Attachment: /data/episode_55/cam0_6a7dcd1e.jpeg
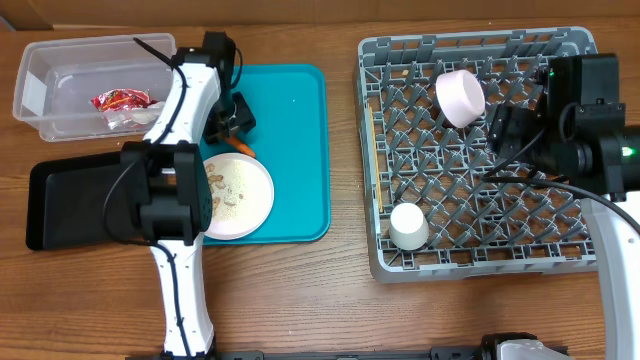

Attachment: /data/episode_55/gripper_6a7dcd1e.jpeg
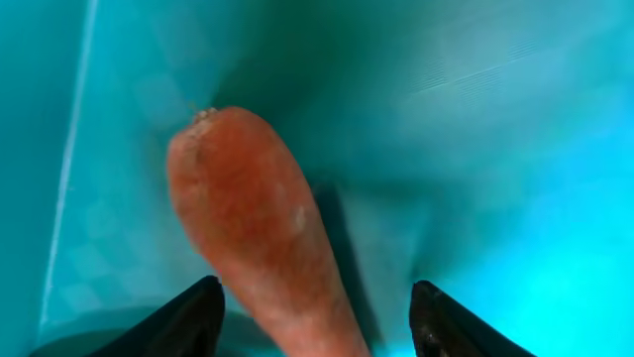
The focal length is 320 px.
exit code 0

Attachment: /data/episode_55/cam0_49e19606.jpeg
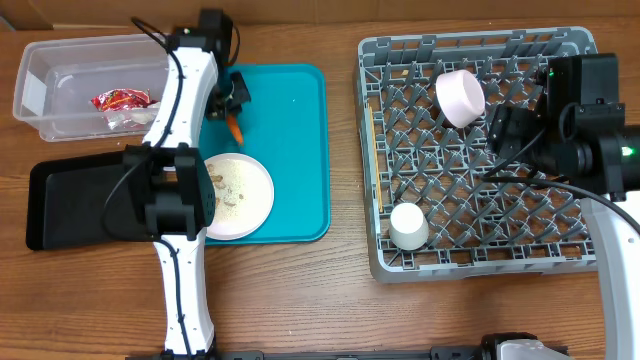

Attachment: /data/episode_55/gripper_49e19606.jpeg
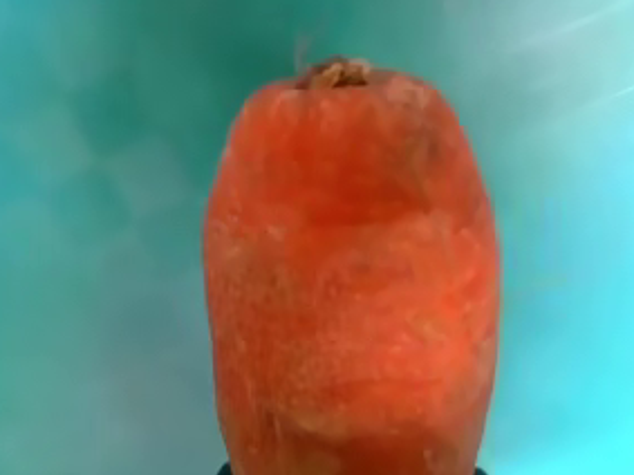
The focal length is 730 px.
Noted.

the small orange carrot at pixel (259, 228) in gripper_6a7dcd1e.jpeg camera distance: 7 centimeters.
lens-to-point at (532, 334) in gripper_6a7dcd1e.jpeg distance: 11 centimeters.
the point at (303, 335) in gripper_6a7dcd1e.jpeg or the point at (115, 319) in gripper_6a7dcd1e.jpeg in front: The point at (303, 335) in gripper_6a7dcd1e.jpeg.
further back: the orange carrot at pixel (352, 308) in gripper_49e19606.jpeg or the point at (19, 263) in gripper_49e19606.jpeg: The point at (19, 263) in gripper_49e19606.jpeg.
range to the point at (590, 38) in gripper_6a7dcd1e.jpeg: 7 centimeters.
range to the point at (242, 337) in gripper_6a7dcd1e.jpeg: 11 centimeters.
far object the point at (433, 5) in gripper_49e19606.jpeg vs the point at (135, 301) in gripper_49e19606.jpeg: The point at (135, 301) in gripper_49e19606.jpeg.
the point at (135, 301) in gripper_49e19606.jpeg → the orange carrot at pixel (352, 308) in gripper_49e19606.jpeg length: 9 centimeters.
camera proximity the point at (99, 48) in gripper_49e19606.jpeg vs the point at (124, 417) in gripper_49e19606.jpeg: The point at (99, 48) in gripper_49e19606.jpeg.
